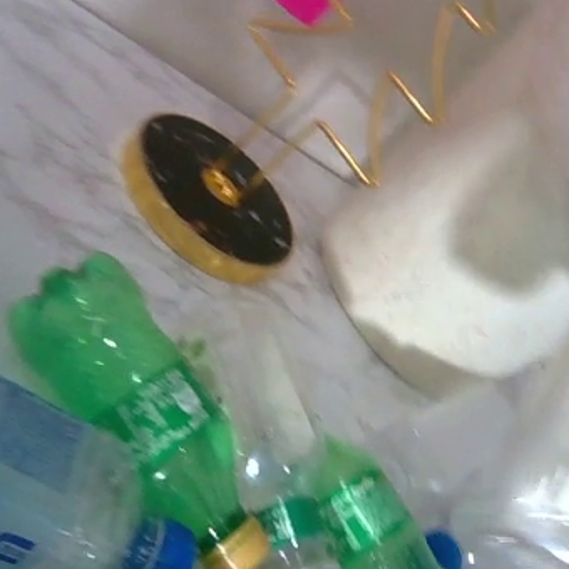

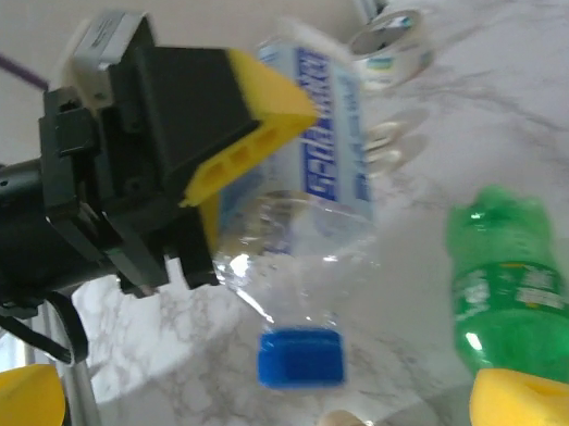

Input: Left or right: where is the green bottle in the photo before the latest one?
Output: left
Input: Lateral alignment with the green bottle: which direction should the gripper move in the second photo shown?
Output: right
